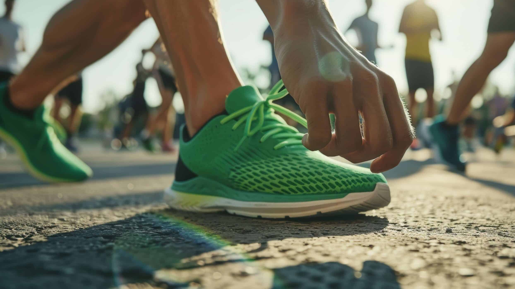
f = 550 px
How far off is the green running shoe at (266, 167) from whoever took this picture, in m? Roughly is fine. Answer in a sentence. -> The estimated depth of the green running shoe at (266, 167) from the camera is 0.70 m.
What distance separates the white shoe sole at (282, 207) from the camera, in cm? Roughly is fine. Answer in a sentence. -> From where the picture was taken, the white shoe sole at (282, 207) is about 67 cm away.
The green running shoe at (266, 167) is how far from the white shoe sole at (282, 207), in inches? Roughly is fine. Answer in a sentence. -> The Euclidean distance from the white shoe sole at (282, 207) to the green running shoe at (266, 167) measures 2 in.
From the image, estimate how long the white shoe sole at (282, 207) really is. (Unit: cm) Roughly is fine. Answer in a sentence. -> Along its longest axis, the white shoe sole at (282, 207) measures 28 cm.
